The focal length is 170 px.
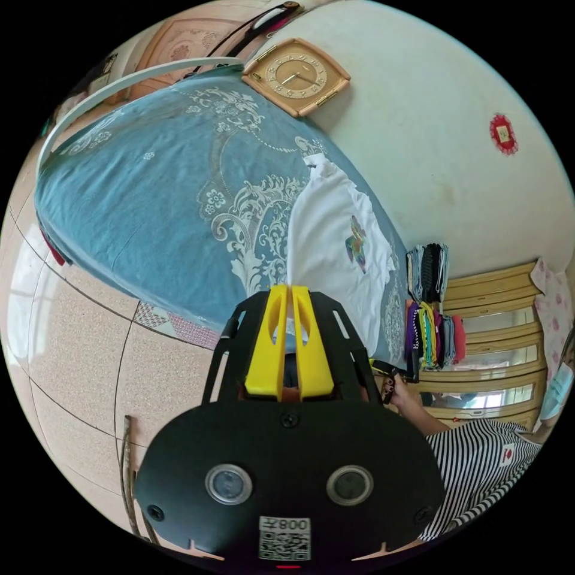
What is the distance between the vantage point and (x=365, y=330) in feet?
1.762

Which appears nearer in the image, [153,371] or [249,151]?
[249,151]

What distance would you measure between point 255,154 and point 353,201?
43.9cm

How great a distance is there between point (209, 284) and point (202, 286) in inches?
0.50

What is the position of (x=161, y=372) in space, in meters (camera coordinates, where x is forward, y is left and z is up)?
(0.539, 0.545, -0.340)

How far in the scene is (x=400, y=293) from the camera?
2.987 ft

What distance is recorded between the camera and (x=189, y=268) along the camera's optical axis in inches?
9.10

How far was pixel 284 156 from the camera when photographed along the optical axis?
0.409m

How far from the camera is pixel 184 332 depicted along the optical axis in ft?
2.078

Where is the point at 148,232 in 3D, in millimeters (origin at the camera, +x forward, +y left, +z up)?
(189, 213, 91)

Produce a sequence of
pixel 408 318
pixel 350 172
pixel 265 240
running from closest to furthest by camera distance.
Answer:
pixel 265 240, pixel 350 172, pixel 408 318

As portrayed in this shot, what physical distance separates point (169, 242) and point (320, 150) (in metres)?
0.705

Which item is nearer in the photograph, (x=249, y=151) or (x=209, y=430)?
(x=209, y=430)

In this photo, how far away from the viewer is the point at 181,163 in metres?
0.222

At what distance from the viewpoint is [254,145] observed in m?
0.343

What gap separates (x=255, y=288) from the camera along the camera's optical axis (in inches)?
11.77

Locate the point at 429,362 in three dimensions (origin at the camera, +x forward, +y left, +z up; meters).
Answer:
(0.743, -0.834, -0.415)

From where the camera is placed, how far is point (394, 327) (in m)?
0.767

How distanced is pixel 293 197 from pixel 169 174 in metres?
0.301

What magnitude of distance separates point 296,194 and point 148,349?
789 millimetres

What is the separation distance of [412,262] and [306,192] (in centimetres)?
112.9

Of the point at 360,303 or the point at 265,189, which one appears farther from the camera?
the point at 360,303

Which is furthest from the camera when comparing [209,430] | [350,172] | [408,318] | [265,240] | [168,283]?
[408,318]
